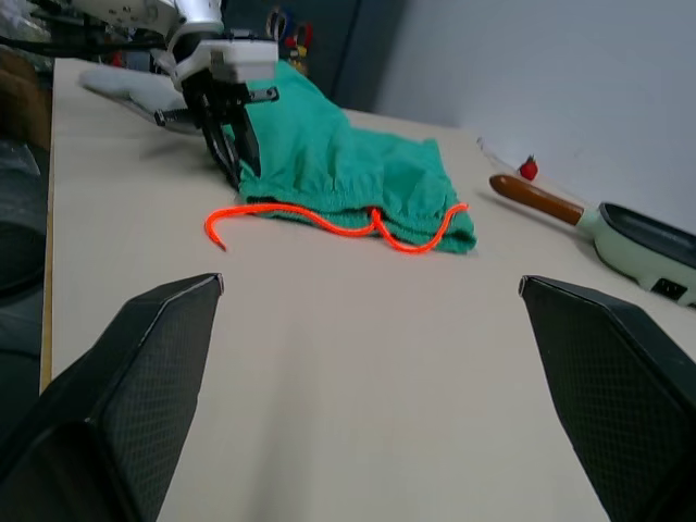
Which one is less deep in the scene, pixel (x=102, y=89) or pixel (x=268, y=439)? Answer: pixel (x=268, y=439)
Which one is less deep in the scene, pixel (x=290, y=327) or pixel (x=322, y=439)? Answer: pixel (x=322, y=439)
Which one is less deep in the scene, pixel (x=144, y=384) or pixel (x=71, y=243)? Answer: pixel (x=144, y=384)
Can you measure pixel (x=102, y=89) to pixel (x=268, y=439)? Answer: 51.6 centimeters
Estimate how far pixel (x=144, y=384) lies from pixel (x=322, y=439) in the physical scene. Answer: 15.3 centimeters
what is distance between pixel (x=71, y=243) and pixel (x=363, y=252) Answer: 21.5 centimeters
distance from camera to pixel (x=363, y=252)? Answer: 37.0 centimeters
